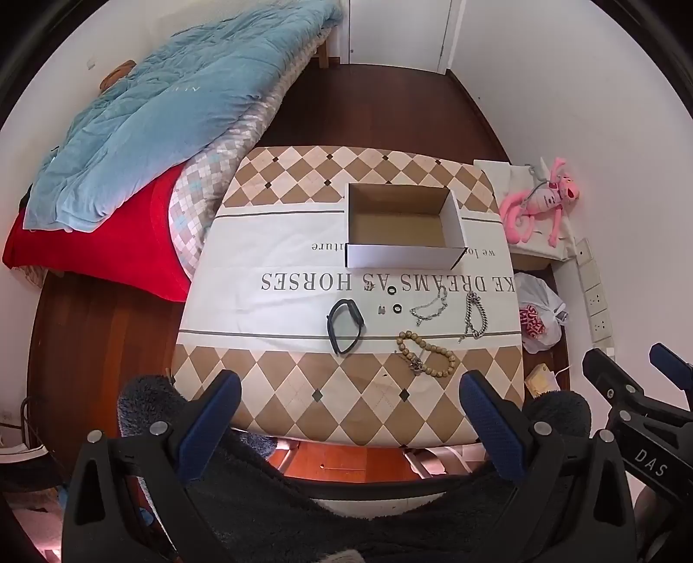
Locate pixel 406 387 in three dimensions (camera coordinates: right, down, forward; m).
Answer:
(0.082, 0.134, 0.359)

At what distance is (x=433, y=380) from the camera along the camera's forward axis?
36.2 centimetres

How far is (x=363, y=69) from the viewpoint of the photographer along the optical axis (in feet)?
5.43

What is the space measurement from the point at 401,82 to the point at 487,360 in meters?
2.13

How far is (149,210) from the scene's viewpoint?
42.8 cm

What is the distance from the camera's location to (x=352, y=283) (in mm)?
418

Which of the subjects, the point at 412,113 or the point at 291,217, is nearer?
the point at 291,217

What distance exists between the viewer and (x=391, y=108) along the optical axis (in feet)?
4.50

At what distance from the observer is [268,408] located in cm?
34.4

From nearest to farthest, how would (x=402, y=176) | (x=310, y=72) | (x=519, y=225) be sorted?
1. (x=402, y=176)
2. (x=519, y=225)
3. (x=310, y=72)

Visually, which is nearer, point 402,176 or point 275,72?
point 402,176

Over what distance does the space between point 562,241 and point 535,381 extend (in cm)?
52.7

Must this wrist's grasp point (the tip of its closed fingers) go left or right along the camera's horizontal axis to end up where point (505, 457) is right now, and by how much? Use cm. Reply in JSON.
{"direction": "right", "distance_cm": 5.3}

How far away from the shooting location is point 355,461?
68.7cm

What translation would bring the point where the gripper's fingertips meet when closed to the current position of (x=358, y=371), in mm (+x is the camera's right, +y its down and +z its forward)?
(14, 75, 237)

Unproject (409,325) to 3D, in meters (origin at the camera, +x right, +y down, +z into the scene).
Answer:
(0.093, 0.048, 0.393)

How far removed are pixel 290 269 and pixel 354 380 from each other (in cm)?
20.3

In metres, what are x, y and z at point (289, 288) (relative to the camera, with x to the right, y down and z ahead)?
(-0.093, -0.009, 0.413)

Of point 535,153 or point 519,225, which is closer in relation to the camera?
point 519,225

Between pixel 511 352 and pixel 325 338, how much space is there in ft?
1.01

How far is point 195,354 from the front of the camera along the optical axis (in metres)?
0.37

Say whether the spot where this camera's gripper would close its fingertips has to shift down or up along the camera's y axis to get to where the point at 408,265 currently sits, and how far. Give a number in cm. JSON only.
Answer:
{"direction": "up", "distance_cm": 8.0}

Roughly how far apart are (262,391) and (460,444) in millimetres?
309

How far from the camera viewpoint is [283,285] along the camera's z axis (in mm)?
416

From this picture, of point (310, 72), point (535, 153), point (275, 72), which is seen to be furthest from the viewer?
point (310, 72)

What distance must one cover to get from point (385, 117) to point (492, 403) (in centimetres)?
167.4

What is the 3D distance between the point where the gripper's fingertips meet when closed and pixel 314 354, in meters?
0.26
